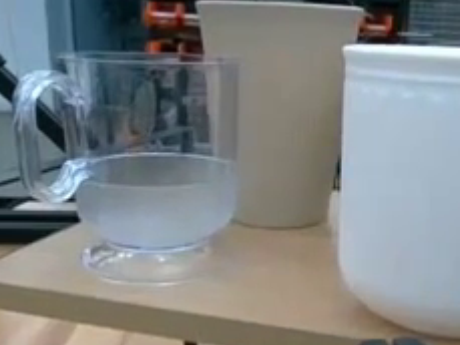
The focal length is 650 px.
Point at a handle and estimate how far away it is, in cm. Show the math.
Pixel: (43, 81)
Endpoints: (50, 71), (50, 201)
Size in the image = 201 - 71 = 130 px
Physical size ≈ 4.4 cm
Distance from the camera = focal length × physical size / size in the image = 650 × 4.4 / 130 = 22.0 cm
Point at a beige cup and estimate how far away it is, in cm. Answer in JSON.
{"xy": [284, 39], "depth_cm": 28.8}
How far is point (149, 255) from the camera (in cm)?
27.2
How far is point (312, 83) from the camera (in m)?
0.300
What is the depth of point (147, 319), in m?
0.233
